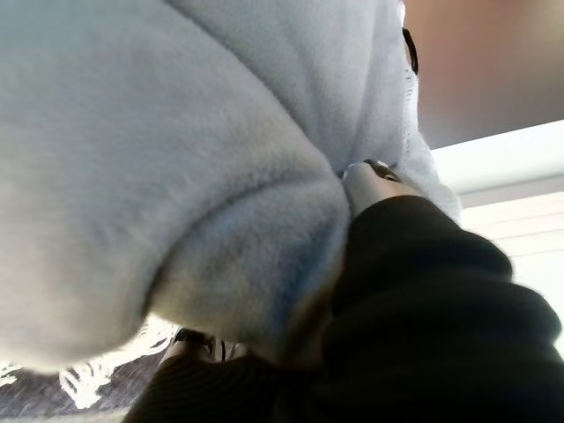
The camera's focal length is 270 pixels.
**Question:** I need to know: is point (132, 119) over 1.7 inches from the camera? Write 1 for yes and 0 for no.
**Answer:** 1

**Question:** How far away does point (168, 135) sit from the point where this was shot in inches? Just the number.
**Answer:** 2.4

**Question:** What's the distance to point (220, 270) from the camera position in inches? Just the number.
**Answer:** 2.5

